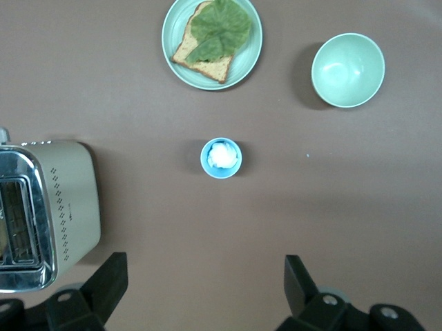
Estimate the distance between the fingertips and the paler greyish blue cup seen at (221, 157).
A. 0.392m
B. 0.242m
A.
